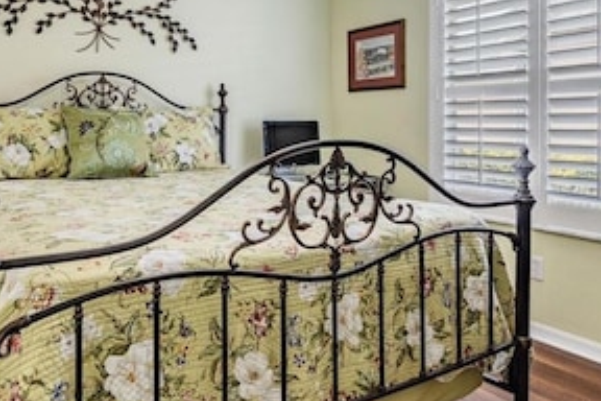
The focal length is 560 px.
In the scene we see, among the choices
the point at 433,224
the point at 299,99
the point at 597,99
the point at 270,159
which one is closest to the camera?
the point at 270,159

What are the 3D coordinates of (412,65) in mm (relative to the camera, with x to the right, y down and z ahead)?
(725, -906, 3705)

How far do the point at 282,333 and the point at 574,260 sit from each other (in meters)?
2.05

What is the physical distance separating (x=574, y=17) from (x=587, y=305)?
1.42 metres

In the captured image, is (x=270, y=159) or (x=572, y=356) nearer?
(x=270, y=159)

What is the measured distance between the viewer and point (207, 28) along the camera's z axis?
3.76 m

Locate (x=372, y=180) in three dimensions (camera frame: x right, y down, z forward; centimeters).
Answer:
(20, -7, 167)

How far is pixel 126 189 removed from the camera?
8.33 ft

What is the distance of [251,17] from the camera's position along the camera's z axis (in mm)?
3949

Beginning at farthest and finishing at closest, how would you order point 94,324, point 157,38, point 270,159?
point 157,38
point 270,159
point 94,324

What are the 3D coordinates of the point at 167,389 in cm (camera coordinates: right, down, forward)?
(-31, 43, 132)

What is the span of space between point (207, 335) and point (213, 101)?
8.86 ft

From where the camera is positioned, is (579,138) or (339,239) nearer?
(339,239)

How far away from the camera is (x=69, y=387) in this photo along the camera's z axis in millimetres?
1192

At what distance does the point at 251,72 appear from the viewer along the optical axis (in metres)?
4.00

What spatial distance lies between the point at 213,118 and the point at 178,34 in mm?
606

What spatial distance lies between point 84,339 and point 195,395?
0.31m

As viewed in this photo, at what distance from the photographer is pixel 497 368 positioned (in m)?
2.07

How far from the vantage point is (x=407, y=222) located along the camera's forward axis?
5.67ft

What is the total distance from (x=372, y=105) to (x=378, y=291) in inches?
102

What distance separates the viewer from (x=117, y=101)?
3437 mm

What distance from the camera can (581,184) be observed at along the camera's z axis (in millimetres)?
2863

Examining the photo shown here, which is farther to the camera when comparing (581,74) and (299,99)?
(299,99)
